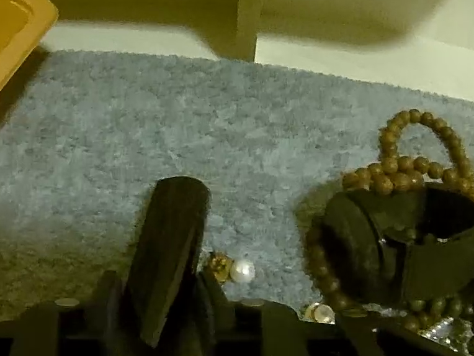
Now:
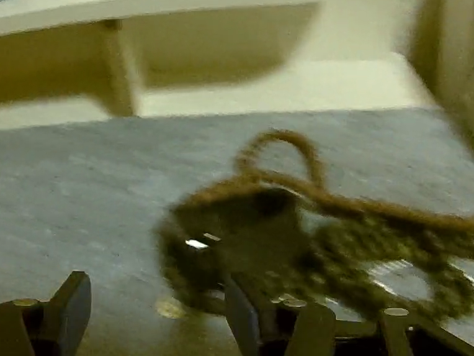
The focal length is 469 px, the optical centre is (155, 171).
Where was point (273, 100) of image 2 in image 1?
[401, 75]
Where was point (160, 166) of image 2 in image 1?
[290, 128]
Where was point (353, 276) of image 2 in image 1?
out of view
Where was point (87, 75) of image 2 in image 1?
[185, 4]
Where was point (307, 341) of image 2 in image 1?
on the gripper
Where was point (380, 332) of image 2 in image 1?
on the gripper
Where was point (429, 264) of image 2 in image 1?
out of view
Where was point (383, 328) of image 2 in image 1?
on the gripper
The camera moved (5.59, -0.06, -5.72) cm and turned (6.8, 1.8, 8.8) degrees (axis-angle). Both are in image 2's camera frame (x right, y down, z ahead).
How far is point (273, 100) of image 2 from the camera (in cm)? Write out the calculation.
In image 1: (401, 75)
Lens distortion: too large to triangulate
Depth by eye ≈ 34.1 cm
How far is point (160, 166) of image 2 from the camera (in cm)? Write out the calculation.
In image 1: (290, 128)
Lens distortion: small
Without the rotation = (290, 128) rotated by (-6.8, -1.8, -8.8) degrees = (270, 165)
Shift in x = 270 − 160 = 110 px
Pixels from centre = 270 − 155 = 115 px
Depth = (focal length × move right − pixels from centre × move ahead) / shift = (469 × 5.59 − 115 × (-5.72)) / 110 = (2621.71 − (-657.8)) / 110 = 3279.51 / 110 = 29.8 cm
